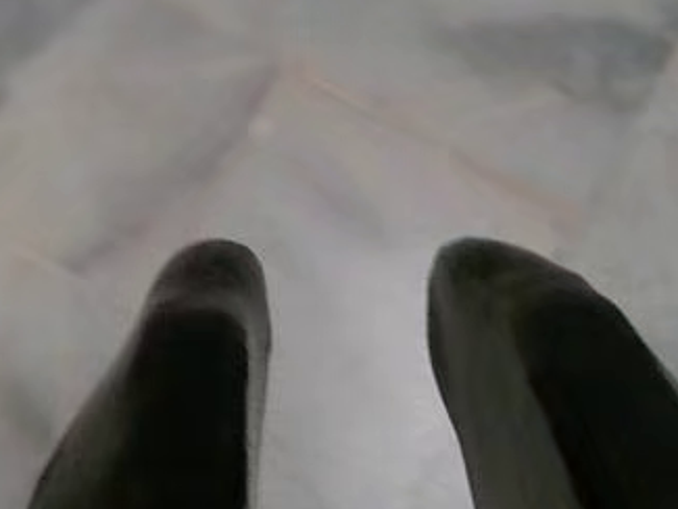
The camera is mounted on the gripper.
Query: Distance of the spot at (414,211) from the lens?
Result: It's roughly 27.5 in from the lens.
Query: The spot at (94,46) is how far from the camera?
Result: 28.9 in.
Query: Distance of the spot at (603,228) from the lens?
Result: Estimated at 27.7 in.
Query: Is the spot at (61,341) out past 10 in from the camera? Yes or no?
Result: Yes
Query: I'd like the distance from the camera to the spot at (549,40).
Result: Around 29.7 in.
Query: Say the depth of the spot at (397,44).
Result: About 29.2 in from the camera.
